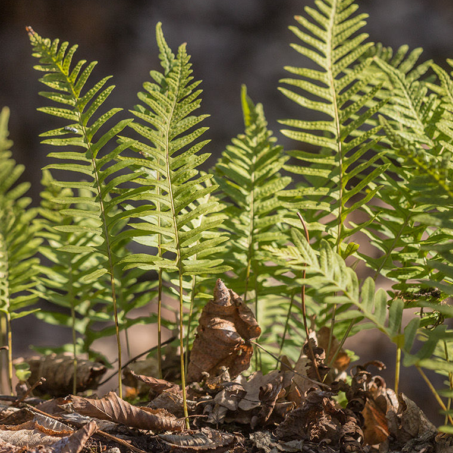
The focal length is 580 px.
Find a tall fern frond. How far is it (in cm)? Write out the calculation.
Position in the image: (175, 177)
Opposite edges: (159, 27), (182, 383)
Apparent size = √((182 − 159)² + (383 − 27)²) = 357 px
Physical size ≈ 18.5 cm
Distance from the camera = focal length × physical size ÷ apparent size = 580 × 18.5 ÷ 357 = 30.1 cm
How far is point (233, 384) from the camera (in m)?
0.33
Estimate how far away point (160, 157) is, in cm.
30.2
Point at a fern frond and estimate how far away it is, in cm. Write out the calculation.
Position in the image: (88, 156)
Opposite edges: (56, 41), (120, 394)
Apparent size = √((120 − 56)² + (394 − 41)²) = 359 px
Physical size ≈ 19.0 cm
Distance from the camera = focal length × physical size ÷ apparent size = 580 × 19.0 ÷ 359 = 30.7 cm
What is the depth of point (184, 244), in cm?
30.6
